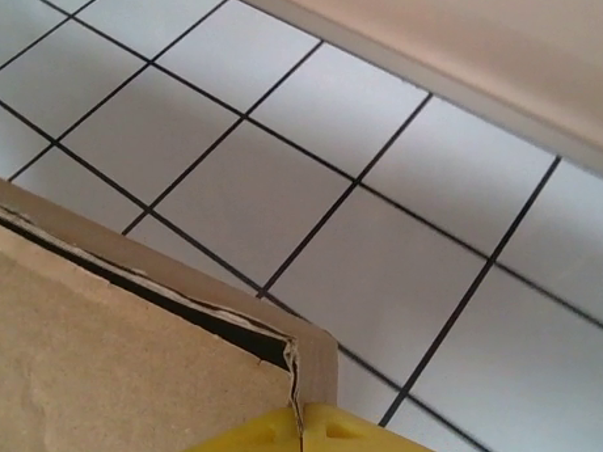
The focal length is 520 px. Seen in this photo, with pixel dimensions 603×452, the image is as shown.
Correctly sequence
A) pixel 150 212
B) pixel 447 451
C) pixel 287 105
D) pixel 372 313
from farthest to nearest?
pixel 287 105 → pixel 150 212 → pixel 372 313 → pixel 447 451

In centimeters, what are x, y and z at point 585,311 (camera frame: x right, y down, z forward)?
(16.5, 5.0, 30.1)

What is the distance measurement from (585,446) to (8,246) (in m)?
0.280

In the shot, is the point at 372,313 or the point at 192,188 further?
the point at 192,188

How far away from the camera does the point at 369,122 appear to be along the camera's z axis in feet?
1.239

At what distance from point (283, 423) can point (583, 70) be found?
0.350 metres

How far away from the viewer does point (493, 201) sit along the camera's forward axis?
1.117ft

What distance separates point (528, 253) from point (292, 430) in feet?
0.920

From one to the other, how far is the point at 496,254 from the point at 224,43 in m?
0.267

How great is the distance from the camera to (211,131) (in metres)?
0.379

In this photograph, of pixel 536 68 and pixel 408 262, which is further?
pixel 536 68

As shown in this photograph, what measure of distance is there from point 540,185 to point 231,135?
0.214 meters

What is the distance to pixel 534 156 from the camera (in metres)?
0.357

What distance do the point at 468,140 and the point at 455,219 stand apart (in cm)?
6.6

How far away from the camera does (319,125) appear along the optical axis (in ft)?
1.240

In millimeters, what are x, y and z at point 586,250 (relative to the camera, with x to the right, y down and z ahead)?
(175, 16, 320)

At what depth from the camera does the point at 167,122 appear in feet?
1.261

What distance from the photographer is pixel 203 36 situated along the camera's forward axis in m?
0.430

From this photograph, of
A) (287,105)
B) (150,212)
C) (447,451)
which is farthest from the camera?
(287,105)

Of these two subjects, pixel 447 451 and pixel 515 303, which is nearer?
pixel 447 451

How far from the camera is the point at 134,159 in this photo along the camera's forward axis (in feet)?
1.207

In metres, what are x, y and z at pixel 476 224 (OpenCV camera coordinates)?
(0.111, -0.001, 0.332)

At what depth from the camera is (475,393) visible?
0.279 meters
